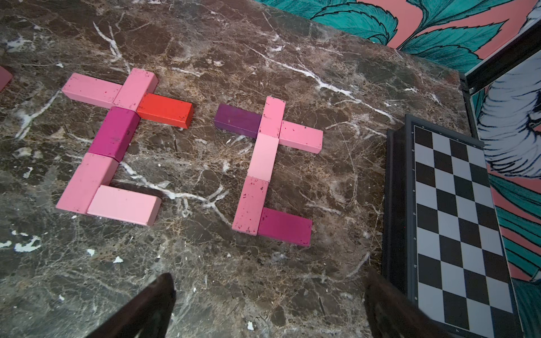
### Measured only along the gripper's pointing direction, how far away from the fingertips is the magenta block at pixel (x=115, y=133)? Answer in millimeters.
154 millimeters

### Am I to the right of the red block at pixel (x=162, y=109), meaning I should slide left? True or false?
true

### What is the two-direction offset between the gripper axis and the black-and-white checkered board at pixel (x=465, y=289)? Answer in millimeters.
right by 211 millimeters and down by 107 millimeters

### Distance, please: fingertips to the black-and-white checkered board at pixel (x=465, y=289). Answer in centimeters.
25 centimeters

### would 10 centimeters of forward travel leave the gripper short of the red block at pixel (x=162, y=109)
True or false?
true

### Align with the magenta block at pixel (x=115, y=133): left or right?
left

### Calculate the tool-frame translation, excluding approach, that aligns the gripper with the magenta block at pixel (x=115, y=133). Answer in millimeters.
left by 181 millimeters and up by 29 millimeters

